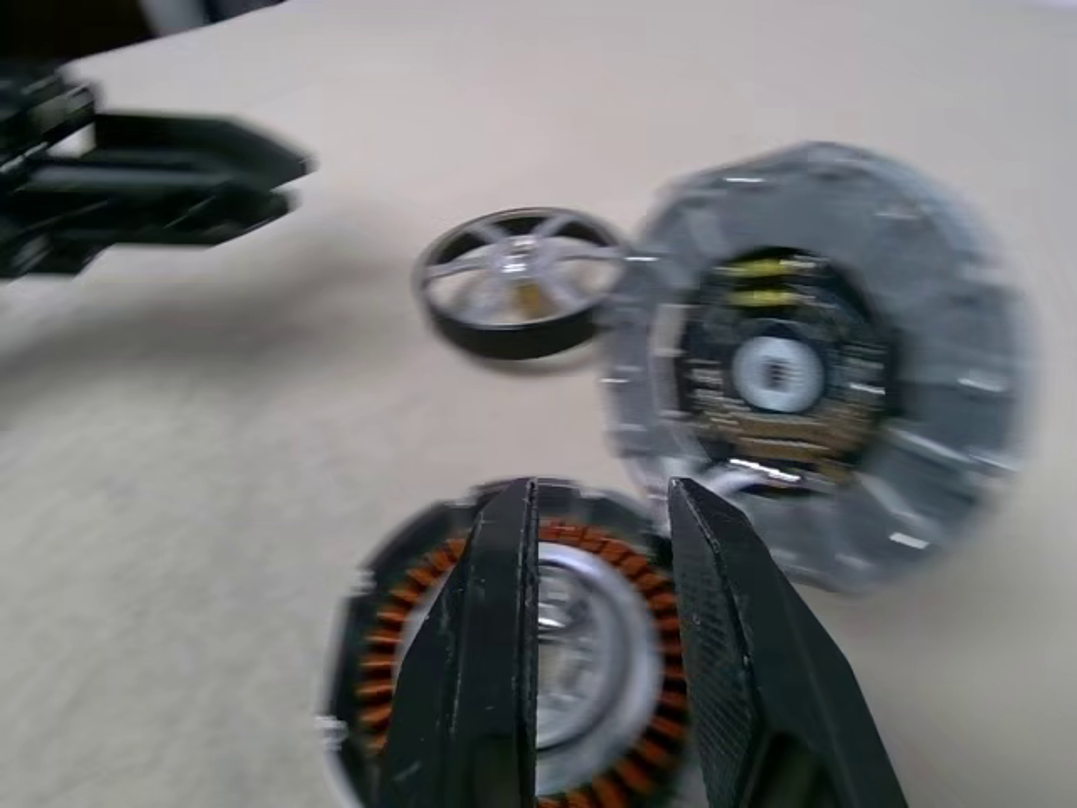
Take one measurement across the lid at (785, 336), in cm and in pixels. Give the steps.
True span ≈ 8.4 cm
Endpoints: (636, 253), (1011, 462)
Span in the image = √((1011 − 636)² + (462 − 253)²) = 429 px
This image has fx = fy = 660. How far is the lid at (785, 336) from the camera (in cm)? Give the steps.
Distance = focal length × true span / span in the image = 660 × 8.4 / 429 = 12.9 cm
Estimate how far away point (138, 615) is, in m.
0.187
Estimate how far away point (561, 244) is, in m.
0.262
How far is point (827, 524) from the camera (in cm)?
12.8
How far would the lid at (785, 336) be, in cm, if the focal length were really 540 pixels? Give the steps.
Distance = focal length × true span / span in the image = 540 × 8.4 / 429 = 10.6 cm
